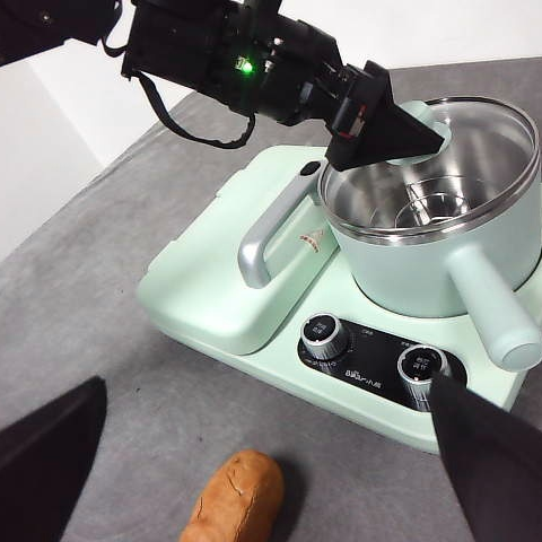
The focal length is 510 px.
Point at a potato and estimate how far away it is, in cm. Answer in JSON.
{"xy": [237, 497], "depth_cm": 35.8}
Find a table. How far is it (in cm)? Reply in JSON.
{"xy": [102, 340], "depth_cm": 61.8}
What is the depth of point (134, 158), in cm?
96.6
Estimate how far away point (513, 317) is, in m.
0.287
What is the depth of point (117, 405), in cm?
53.1
